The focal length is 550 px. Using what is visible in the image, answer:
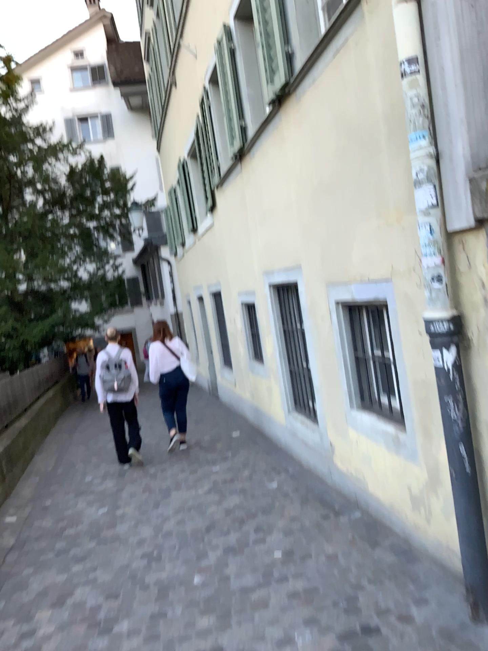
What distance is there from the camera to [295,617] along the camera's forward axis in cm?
265

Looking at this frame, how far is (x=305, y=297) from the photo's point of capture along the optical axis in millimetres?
4438

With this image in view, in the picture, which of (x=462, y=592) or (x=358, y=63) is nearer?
(x=462, y=592)

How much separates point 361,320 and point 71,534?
296 centimetres

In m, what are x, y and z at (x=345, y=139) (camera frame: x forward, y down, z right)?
(3.20, -1.05, 0.60)

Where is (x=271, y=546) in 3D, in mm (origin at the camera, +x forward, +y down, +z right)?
(3500, 1464, 187)

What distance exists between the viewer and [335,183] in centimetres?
345

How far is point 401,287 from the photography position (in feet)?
9.39

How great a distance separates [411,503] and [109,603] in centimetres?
185

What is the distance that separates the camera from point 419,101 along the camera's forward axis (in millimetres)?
2271

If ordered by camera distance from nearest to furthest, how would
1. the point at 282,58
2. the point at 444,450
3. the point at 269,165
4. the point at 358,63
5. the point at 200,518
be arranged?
the point at 444,450 → the point at 358,63 → the point at 282,58 → the point at 200,518 → the point at 269,165

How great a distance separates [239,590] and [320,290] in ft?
6.84

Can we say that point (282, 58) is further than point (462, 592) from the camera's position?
Yes

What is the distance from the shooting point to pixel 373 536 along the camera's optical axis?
133 inches

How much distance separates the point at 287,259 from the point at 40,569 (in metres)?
3.06

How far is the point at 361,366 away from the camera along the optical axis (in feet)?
12.5

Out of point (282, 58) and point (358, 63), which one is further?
point (282, 58)

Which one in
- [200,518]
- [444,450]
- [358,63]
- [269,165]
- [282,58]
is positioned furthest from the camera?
[269,165]

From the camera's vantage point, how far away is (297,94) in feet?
12.6

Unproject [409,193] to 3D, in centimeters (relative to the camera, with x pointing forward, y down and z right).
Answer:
(260, -59, 79)

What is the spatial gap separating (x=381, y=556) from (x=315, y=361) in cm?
169

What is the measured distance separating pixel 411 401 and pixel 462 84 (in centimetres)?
161

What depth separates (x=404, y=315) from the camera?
2.89 meters
